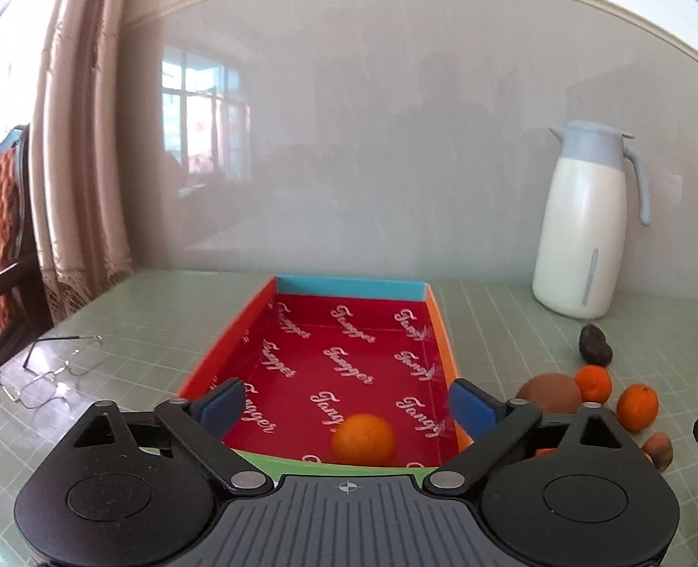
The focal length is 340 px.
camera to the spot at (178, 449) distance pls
7.1 cm.

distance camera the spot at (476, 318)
40.0 cm.

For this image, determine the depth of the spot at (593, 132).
31.9 cm.

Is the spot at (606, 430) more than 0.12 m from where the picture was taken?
No.

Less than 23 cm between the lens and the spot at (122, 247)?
No.

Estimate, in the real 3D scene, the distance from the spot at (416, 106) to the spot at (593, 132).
26.0 cm.

